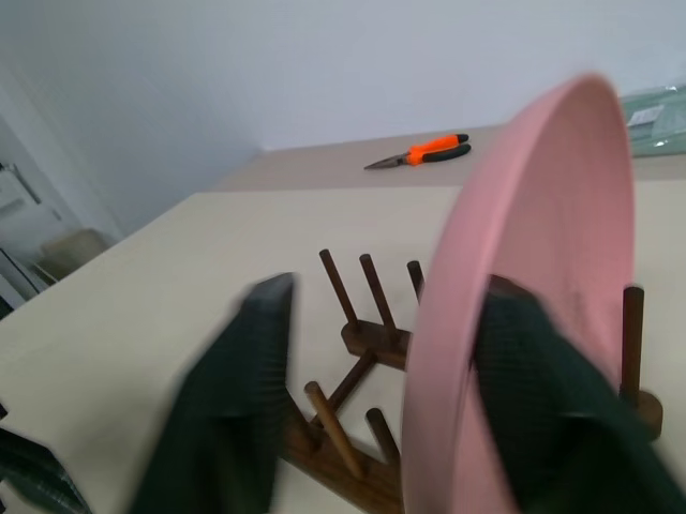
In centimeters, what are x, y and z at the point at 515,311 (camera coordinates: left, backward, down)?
(-3.2, -7.5, 1.0)

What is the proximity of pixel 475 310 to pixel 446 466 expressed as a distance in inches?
1.17

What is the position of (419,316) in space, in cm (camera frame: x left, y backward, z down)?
(-1.7, -8.9, 1.3)

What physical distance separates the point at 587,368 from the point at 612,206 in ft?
0.489

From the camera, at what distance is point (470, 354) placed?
0.261 feet

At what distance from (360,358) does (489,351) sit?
0.775 ft

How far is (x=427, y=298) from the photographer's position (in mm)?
89

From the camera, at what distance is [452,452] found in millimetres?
77

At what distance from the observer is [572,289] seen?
0.183 m

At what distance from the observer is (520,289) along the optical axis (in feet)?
0.271

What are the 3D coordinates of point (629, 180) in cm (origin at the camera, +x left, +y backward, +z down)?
(-12.8, -18.3, -3.3)

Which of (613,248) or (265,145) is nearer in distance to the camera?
(613,248)

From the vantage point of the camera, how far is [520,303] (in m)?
0.077

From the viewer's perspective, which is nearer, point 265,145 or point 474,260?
point 474,260

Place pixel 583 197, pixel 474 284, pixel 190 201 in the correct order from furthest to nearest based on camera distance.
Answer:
pixel 190 201
pixel 583 197
pixel 474 284

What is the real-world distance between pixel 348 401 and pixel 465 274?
235mm

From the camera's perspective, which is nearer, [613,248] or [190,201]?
[613,248]

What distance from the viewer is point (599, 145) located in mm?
171

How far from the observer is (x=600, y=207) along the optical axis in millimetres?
182

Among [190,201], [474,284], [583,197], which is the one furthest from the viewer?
[190,201]

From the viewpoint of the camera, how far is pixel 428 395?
0.082 meters

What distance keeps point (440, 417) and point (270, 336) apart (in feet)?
0.117

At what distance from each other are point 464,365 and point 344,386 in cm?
22.5
